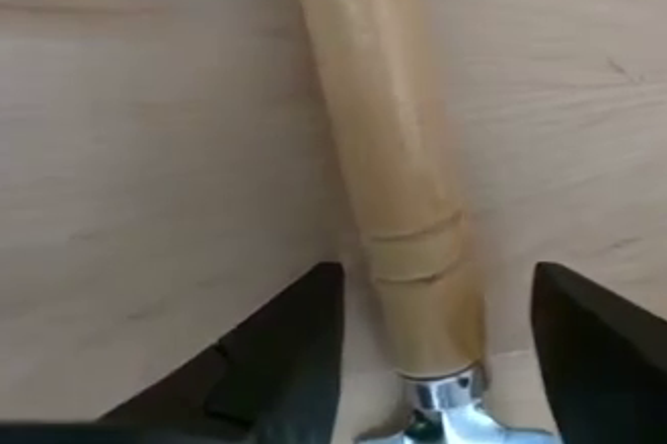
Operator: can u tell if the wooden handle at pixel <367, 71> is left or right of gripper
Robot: left
